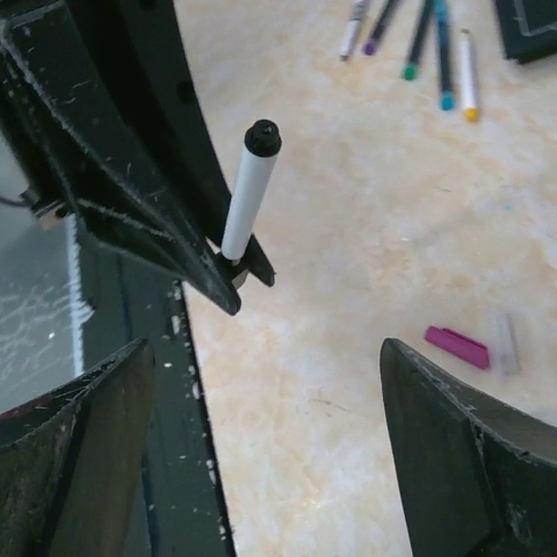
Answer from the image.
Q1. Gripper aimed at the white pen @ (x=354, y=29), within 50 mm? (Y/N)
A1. N

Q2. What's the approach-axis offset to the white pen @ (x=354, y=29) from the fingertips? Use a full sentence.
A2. Along the gripper's pointing direction, the white pen @ (x=354, y=29) lies ahead of the fingertips by 387 mm.

